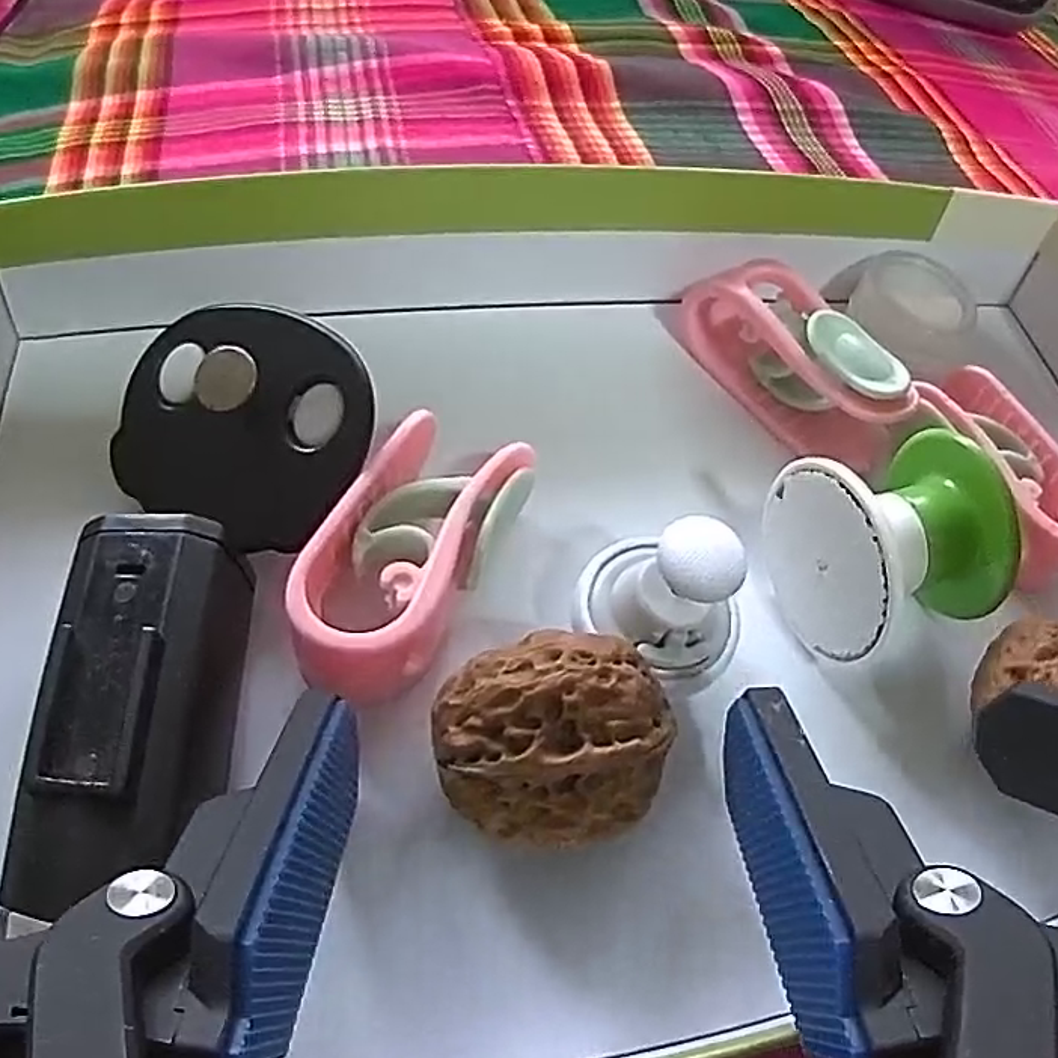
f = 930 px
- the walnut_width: 0.031 meters
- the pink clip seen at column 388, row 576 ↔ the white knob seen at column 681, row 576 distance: 0.042 meters
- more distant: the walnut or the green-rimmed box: the green-rimmed box
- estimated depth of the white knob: 0.121 meters
